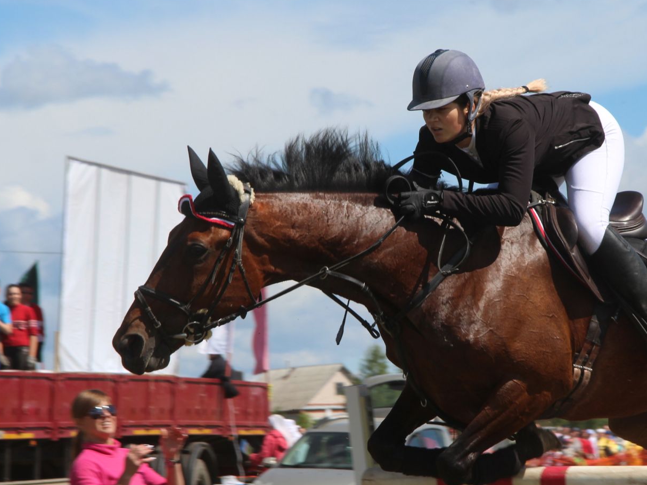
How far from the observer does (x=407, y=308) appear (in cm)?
377

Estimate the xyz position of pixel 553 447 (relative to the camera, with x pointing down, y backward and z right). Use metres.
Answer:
(0.83, -4.19, 0.93)

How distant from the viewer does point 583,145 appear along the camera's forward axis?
4122 mm

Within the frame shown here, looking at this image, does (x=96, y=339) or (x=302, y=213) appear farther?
(x=96, y=339)

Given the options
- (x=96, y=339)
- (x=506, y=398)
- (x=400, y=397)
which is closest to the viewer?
(x=506, y=398)

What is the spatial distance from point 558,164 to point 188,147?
4.75 feet

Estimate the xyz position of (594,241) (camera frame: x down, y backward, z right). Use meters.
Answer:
(0.00, -3.91, 1.02)

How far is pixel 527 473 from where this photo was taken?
11.9ft

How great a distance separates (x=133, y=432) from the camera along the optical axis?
11311 mm

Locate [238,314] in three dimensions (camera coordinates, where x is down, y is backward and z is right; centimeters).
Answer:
(26, -377, -31)

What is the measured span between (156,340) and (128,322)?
0.12 metres

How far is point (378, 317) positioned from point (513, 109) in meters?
0.92

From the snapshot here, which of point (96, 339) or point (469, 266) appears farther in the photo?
point (96, 339)

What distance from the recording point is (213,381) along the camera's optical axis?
1280 centimetres

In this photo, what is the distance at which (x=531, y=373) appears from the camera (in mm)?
3648

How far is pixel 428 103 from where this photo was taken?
379 centimetres

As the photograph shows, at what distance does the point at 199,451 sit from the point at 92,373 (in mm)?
1766

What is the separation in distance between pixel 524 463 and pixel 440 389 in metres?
0.42

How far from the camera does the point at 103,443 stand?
421 cm

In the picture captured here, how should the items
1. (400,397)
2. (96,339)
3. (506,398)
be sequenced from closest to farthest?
(506,398), (400,397), (96,339)

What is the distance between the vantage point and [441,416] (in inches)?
155

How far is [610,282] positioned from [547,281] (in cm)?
25
